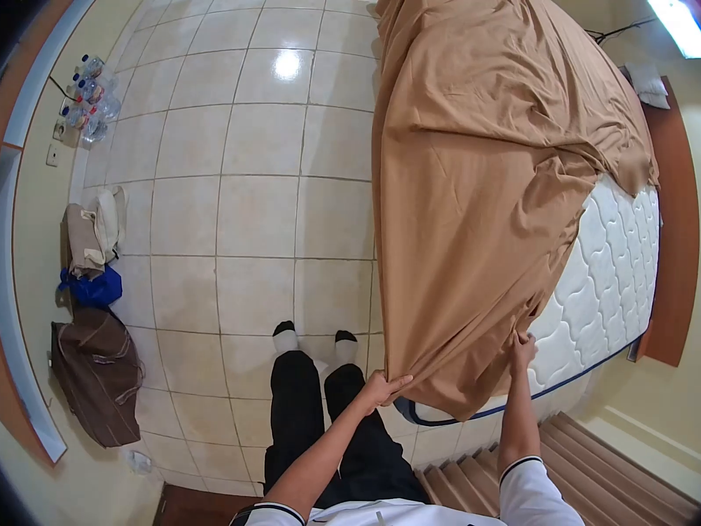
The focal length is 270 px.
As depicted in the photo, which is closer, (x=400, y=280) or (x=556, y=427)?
(x=400, y=280)

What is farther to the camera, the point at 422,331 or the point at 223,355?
the point at 223,355

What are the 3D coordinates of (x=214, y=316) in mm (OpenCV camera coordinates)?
(-519, 200, 924)

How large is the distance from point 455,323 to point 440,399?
0.187 m

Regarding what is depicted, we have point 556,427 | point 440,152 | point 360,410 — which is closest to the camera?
point 360,410

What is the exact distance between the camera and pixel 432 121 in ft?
1.548

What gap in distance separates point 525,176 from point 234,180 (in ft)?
3.050

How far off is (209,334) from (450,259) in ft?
2.947

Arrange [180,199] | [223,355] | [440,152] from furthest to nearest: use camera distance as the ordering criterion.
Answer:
[223,355]
[180,199]
[440,152]

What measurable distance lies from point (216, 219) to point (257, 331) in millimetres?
443

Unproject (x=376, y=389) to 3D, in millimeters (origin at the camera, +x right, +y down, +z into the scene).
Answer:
(47, 237, 468)

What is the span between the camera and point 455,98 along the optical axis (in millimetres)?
483

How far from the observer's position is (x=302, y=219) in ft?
3.143

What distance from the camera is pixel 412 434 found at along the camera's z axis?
3.818 ft

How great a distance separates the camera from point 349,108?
36.23 inches

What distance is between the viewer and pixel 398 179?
498 millimetres

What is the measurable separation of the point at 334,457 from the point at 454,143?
2.046ft

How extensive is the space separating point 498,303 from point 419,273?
0.656 ft

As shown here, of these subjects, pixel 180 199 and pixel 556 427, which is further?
pixel 556 427

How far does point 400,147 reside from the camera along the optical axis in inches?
19.21

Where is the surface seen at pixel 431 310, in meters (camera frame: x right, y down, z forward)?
(0.158, 0.092, 0.509)

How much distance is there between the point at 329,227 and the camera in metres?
0.981

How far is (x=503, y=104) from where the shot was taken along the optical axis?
19.79 inches
